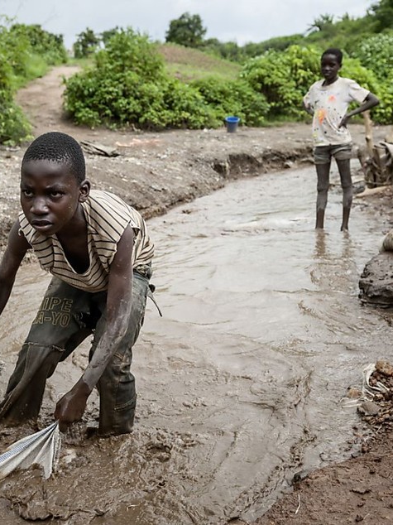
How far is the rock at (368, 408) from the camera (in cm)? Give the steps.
Edge pixels: (357, 408), (380, 408)
Real size ≈ 10.8 cm
Apparent size = 380 - 357 = 23 px
Focal length ≈ 600 px
Distance = focal length × real size / apparent size = 600 × 10.8 / 23 = 281.7 cm
